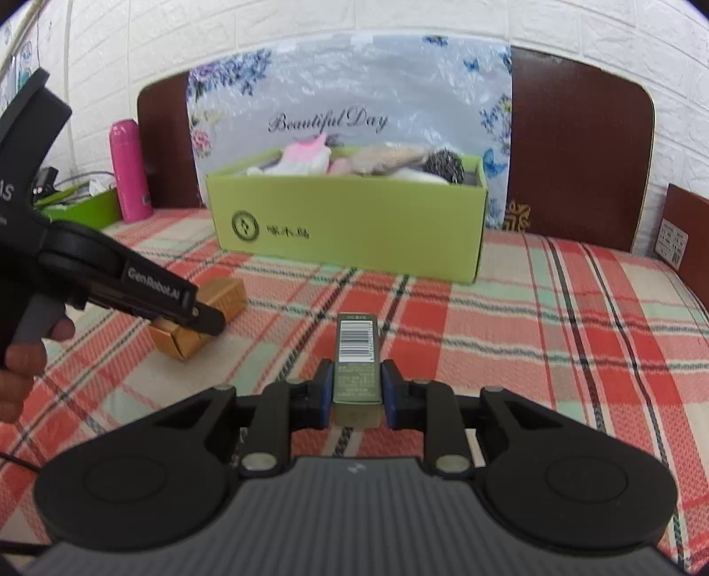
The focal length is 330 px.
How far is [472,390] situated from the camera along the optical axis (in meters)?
0.181

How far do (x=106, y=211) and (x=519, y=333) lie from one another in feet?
2.177

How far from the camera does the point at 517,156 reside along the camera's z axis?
0.342 meters

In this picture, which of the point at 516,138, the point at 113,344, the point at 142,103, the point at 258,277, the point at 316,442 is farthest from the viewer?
the point at 142,103

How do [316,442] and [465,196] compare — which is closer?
[316,442]

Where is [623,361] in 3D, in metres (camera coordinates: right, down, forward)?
(0.203, 0.055, 0.183)

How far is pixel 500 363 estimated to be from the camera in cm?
19.9

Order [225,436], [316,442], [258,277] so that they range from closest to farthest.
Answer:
[225,436]
[316,442]
[258,277]

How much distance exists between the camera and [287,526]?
0.040 m

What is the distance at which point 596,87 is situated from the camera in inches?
10.26

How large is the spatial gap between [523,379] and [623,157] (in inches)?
13.31

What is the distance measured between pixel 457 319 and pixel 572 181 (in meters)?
0.265

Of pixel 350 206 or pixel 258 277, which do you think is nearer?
pixel 350 206

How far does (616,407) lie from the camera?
0.500ft

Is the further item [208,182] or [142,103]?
[142,103]

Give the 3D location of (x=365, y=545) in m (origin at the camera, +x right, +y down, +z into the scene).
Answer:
(0.001, 0.037, 0.037)

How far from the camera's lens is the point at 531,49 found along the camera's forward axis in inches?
10.66

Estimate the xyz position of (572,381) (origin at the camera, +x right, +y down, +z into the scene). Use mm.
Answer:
(143, 61, 178)

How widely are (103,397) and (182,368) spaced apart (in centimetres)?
6.6

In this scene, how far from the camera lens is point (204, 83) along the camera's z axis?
40.0 cm

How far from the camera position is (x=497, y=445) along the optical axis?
0.225 feet

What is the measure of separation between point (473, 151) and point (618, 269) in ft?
0.731

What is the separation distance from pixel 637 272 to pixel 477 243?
0.749 ft
